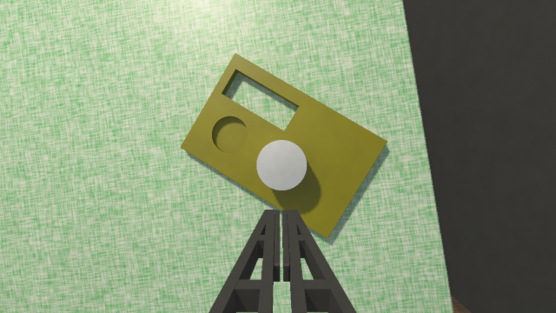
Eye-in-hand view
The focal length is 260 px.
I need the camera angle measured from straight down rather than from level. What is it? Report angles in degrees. 5 deg.
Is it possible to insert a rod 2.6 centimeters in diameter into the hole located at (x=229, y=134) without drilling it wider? Yes.
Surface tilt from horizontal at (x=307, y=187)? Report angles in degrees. 0 deg.
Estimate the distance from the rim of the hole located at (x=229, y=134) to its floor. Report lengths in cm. 0.8 centimeters.
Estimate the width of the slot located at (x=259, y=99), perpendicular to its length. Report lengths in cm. 3.3 centimeters.
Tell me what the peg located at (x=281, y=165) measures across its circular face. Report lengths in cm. 5.1 centimeters.
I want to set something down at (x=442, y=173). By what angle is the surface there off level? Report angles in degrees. 90 deg.
